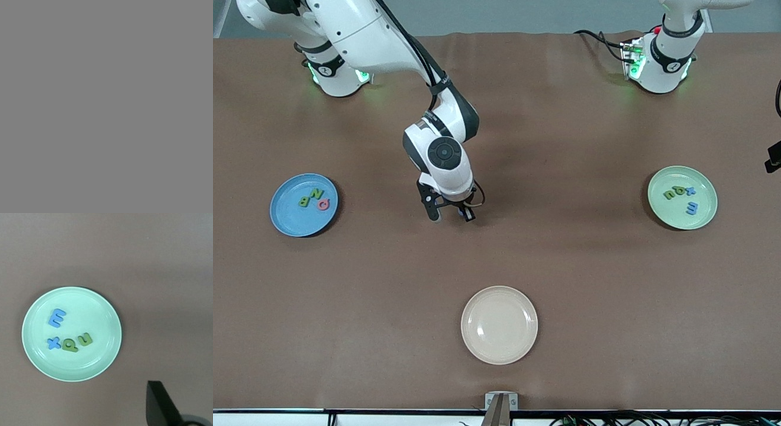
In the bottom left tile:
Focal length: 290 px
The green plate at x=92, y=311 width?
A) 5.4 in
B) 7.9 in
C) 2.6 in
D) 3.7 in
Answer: B
